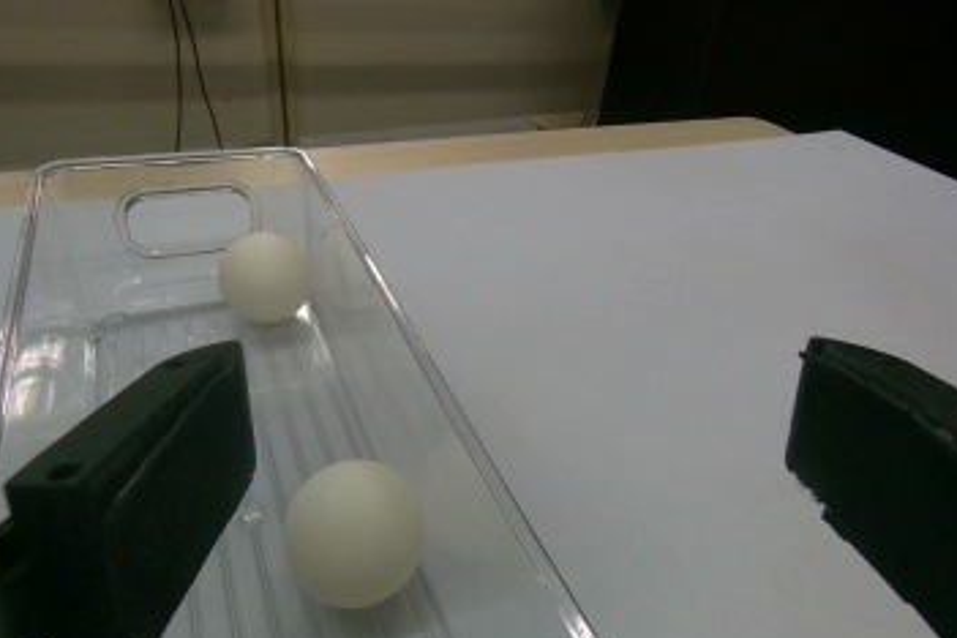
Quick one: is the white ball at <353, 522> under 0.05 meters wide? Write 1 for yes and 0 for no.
1

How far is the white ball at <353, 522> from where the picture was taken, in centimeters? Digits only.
16

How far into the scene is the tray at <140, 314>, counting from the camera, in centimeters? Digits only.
27

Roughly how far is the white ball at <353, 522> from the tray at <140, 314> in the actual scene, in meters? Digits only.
0.17

